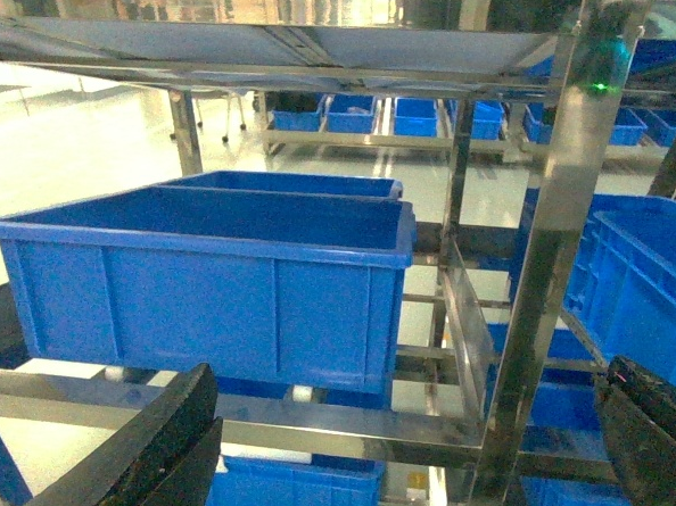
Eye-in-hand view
**How far are you from the rack at (282, 41)? Measure from the fingertips. Measure in cm. No need to be exact.**
38

